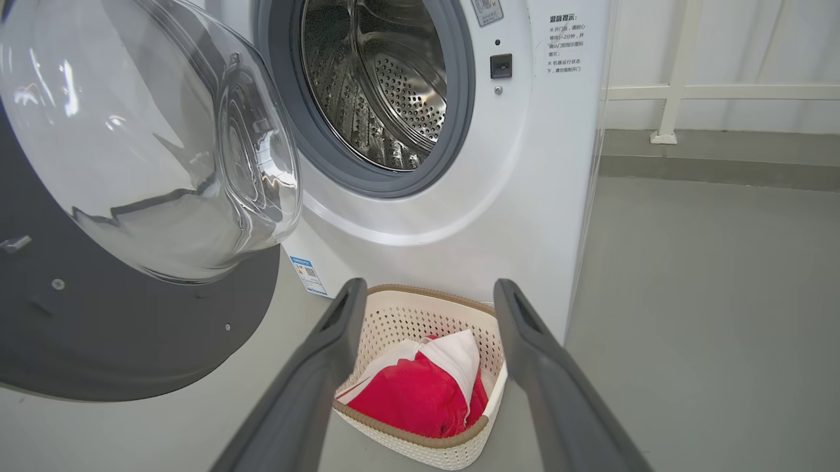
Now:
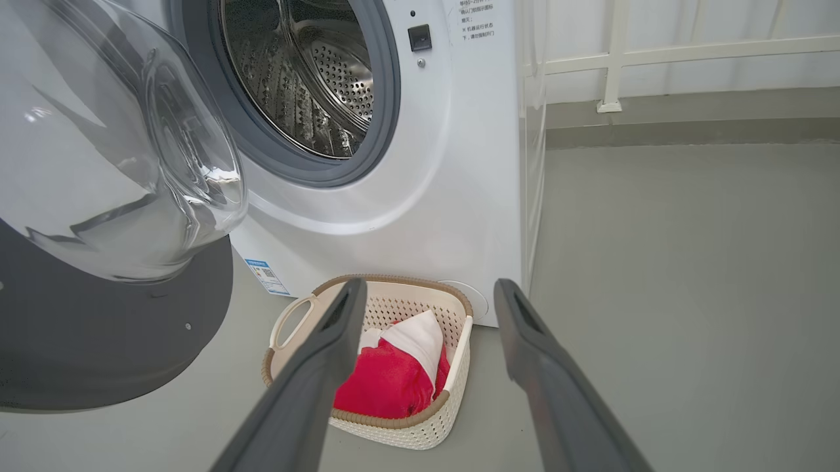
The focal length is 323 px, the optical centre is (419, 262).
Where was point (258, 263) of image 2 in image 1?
[302, 262]
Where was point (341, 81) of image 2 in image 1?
[399, 93]
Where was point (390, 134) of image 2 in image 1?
[455, 153]
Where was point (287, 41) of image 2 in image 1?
[352, 51]
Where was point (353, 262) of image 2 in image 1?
[397, 273]
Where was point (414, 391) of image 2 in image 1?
[449, 410]
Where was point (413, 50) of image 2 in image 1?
[492, 77]
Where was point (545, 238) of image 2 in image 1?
[588, 268]
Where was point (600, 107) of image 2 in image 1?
[654, 138]
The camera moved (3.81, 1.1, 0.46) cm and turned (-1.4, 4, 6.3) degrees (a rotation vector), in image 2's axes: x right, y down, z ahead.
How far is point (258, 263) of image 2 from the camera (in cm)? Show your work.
Match in image 1: (302, 262)
Lens distortion: small
With the camera's turn undone = (302, 262) rotated by (1.4, -4, -6.3) degrees = (276, 268)
Disparity in x = 276 - 258 = 18 px
Pixels from centre = 276 - 419 = -143 px
Depth = (focal length * move right - pixels from centre * move ahead) / disparity = (323 * 3.81 - (-143) * 0.46) / 18 = (1230.63 - (-65.78)) / 18 = 1296.41 / 18 = 72.0 cm
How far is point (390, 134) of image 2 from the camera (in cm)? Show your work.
Match in image 1: (455, 153)
Lens distortion: small
With the camera's turn undone = (455, 153) rotated by (1.4, -4, -6.3) degrees = (420, 143)
Disparity in x = 420 - 390 = 30 px
Pixels from centre = 420 - 419 = 1 px
Depth = (focal length * move right - pixels from centre * move ahead) / disparity = (323 * 3.81 - 1 * 0.46) / 30 = (1230.63 - 0.46) / 30 = 1230.17 / 30 = 41.0 cm
